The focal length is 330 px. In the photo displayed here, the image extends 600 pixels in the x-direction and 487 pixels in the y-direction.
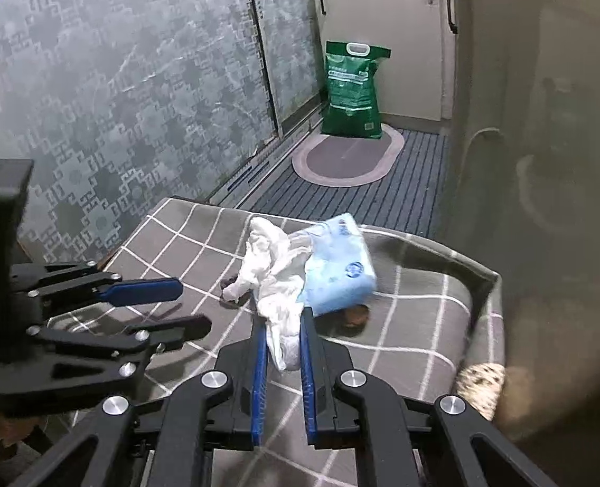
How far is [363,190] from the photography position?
1.062m

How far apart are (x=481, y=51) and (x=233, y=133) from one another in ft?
2.414

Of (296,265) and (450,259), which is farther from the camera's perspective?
(450,259)

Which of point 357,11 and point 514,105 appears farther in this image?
point 357,11

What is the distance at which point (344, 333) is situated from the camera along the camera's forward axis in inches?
7.67

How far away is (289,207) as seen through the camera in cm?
103.9

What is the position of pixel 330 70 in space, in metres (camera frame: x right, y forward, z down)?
(0.135, 1.222, -0.722)

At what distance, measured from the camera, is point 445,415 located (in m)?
0.065

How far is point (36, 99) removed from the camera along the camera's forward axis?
37.7 centimetres

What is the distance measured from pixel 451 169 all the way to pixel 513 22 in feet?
0.905

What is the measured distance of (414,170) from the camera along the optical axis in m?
1.110

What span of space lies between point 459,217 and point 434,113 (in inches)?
36.79

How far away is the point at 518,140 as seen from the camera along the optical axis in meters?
0.321

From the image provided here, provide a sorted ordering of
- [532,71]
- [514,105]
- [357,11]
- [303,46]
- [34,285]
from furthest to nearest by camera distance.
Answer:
[303,46], [357,11], [514,105], [532,71], [34,285]

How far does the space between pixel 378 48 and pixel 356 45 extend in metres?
0.097

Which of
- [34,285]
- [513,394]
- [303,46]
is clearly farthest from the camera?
[303,46]

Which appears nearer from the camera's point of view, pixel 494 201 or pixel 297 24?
pixel 494 201

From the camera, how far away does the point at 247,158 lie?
3.339 ft

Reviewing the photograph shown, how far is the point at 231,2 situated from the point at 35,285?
918 millimetres

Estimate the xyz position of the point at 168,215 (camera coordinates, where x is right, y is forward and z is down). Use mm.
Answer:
(-123, 288, -26)

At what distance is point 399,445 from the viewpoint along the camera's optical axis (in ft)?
0.189

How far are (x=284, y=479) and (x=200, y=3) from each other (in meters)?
0.920

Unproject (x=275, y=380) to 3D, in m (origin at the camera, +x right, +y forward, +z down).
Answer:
(-0.013, 0.178, 0.081)
